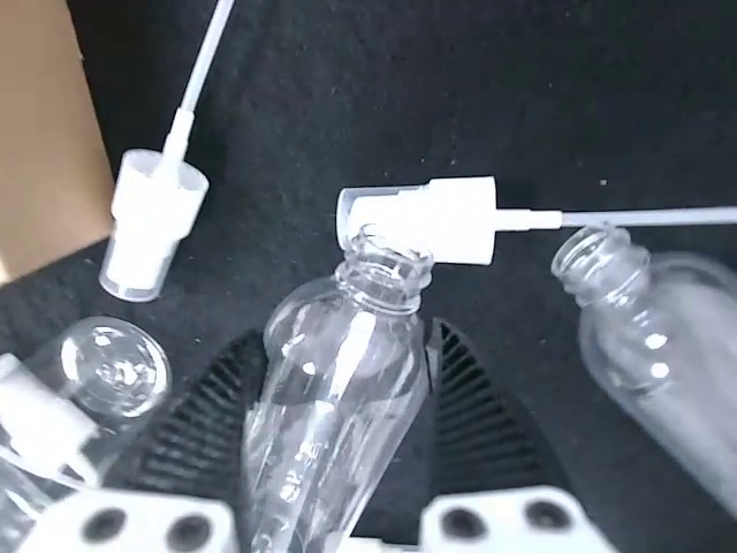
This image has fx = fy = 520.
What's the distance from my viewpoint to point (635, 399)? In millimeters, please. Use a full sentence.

The depth of point (635, 399) is 134 millimeters.

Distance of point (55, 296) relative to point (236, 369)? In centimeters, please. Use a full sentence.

The segment joining point (236, 369) and point (55, 296) has a length of 10.1 centimeters.

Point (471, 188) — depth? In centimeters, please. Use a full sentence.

Seen from the camera, point (471, 188) lies at a depth of 13.1 centimeters.

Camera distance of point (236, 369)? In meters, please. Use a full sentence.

The distance between the lens and point (236, 369) is 0.113 meters.

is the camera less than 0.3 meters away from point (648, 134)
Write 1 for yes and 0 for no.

1

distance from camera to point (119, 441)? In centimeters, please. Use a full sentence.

Relative to the camera, point (119, 441) sits at a depth of 19.4 centimeters.

